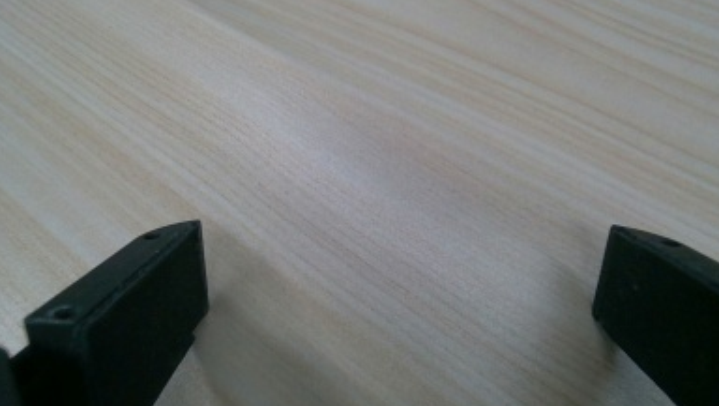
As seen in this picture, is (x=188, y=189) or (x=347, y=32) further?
(x=347, y=32)

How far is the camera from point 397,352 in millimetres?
92

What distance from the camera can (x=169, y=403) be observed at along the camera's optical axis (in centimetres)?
8.6

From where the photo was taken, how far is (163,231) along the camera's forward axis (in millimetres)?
76

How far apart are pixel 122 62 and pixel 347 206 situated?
0.090 m

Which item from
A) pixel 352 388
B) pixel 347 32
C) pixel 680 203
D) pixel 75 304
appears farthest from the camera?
pixel 347 32

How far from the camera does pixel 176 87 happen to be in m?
0.126

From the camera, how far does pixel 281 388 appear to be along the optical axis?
0.289 ft

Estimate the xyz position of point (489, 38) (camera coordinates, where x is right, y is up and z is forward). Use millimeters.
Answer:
(44, 55, 137)

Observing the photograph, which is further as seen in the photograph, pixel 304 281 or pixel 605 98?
pixel 605 98

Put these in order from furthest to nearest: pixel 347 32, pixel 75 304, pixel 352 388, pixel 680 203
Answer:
pixel 347 32 → pixel 680 203 → pixel 352 388 → pixel 75 304

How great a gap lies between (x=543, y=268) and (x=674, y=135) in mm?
62

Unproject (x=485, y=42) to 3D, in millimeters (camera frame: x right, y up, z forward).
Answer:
(42, 54, 136)

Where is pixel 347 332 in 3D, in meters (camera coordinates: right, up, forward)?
(-0.003, -0.030, 0.093)

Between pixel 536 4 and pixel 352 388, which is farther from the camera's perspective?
pixel 536 4

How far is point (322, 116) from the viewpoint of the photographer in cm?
12.1

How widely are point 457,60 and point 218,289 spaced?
0.100 meters

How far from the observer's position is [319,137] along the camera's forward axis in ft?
0.386

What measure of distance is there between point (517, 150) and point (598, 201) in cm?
2.5

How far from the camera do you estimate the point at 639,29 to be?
0.459 feet

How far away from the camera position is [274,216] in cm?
10.6

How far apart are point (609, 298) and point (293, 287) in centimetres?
6.8
